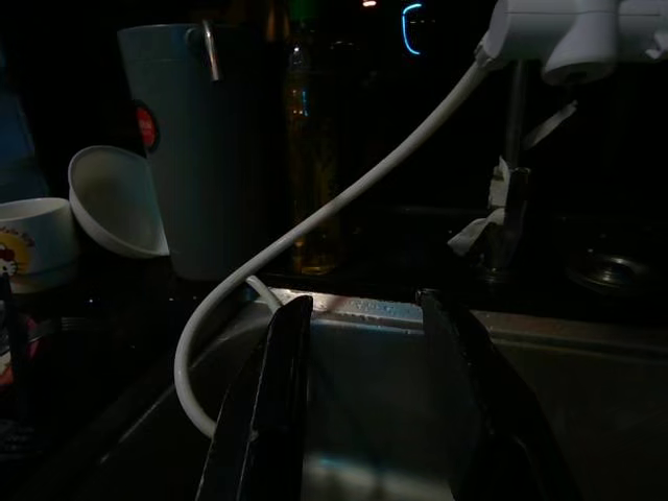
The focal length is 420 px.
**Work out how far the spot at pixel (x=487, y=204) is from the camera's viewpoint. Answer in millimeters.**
453 mm.

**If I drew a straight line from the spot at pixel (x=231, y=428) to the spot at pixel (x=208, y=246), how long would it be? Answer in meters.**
0.376 m.

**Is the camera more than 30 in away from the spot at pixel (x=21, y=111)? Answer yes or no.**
No.

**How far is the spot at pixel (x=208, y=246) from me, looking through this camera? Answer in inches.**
16.7 in.

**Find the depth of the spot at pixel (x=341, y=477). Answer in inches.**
18.0 in.

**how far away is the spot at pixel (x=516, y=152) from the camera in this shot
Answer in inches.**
15.1 in.

